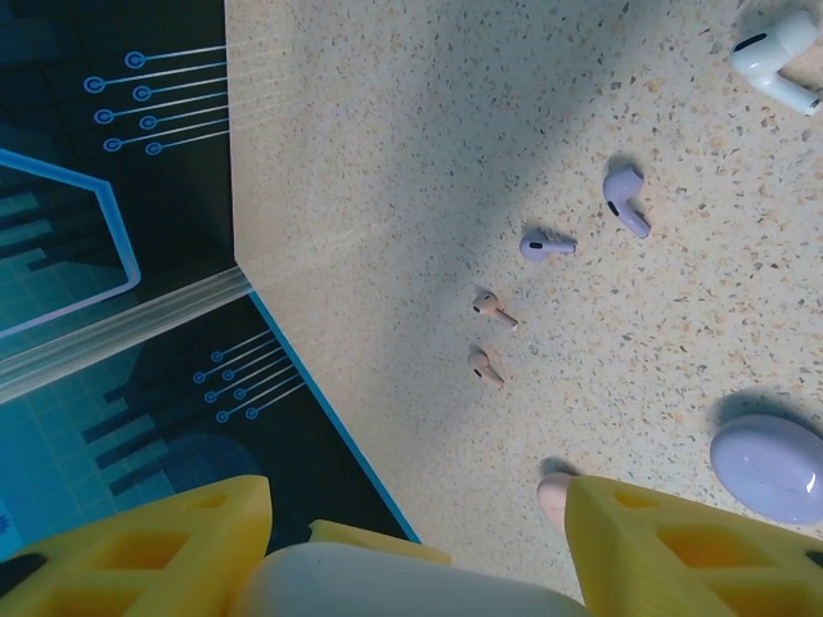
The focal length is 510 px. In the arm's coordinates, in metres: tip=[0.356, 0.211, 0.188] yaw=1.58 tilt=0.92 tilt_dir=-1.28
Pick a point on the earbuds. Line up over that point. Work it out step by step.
Earbuds: at (623, 199)
Where the gripper would land: (807, 214)
Offset right in the picture: about -0.064 m
Offset up in the picture: about -0.015 m, ignoring height (the point only appears above the landing spot because of the viewpoint)
Picture right, in the arm's axes = (cos(yaw), sin(yaw)) = (cos(1.58), sin(1.58)) = (-0.009, 1.000)
Picture up, in the arm's axes = (-sin(yaw), cos(yaw)) = (-1.000, -0.009)
Move = offset right * picture right + offset up * picture up = -0.064 * (-0.009, 1.000) + (-0.015) * (-1.000, -0.009) = (0.016, -0.064) m
Goal = tip + move = (0.356, 0.211) + (0.016, -0.064) = (0.372, 0.147) m
Distance to move = sqrt(0.016^2 + (-0.064)^2) = 0.066 m
Already lined up (within 0.02 m)? 0.066 >= 0.02, so no
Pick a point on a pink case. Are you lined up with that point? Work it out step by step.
Pink case: at (556, 494)
Where the gripper would land: (807, 214)
Offset right in the picture: about -0.052 m
Offset up in the picture: about -0.230 m
Picture right, in the arm's axes = (cos(yaw), sin(yaw)) = (cos(1.58), sin(1.58)) = (-0.009, 1.000)
Picture up, in the arm's axes = (-sin(yaw), cos(yaw)) = (-1.000, -0.009)
Move = offset right * picture right + offset up * picture up = -0.052 * (-0.009, 1.000) + (-0.230) * (-1.000, -0.009) = (0.230, -0.050) m
Goal = tip + move = (0.356, 0.211) + (0.230, -0.050) = (0.586, 0.161) m
Distance to move = sqrt(0.230^2 + (-0.050)^2) = 0.235 m
Lined up (within 0.02 m)? 0.235 >= 0.02, so no
